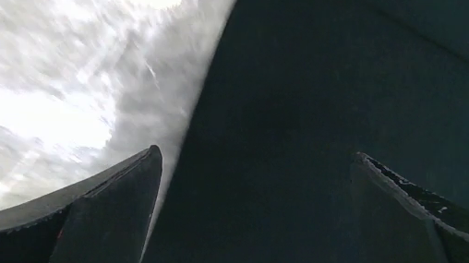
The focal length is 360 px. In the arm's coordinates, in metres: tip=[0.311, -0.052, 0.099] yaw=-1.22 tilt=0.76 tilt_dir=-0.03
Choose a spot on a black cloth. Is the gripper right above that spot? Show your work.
Black cloth: pixel (406, 48)
Spot straight below the gripper: (215, 118)
Error right in the picture ≈ 0.139 m
Error up in the picture ≈ 0.045 m
Picture right, in the arm's axes = (cos(yaw), sin(yaw)) = (cos(-1.22), sin(-1.22)) = (0.344, -0.939)
Picture up, in the arm's axes = (-sin(yaw), cos(yaw)) = (0.939, 0.344)
Move = error right × picture right + error up × picture up = 0.139 × (0.344, -0.939) + 0.045 × (0.939, 0.344) = (0.090, -0.115) m
Goal = tip + move = (0.311, -0.052) + (0.090, -0.115) = (0.401, -0.167) m
Distance to move = √(0.090² + (-0.115)²) = 0.146 m
Lined up (within 0.02 m)? 0.146 ≥ 0.02, so no
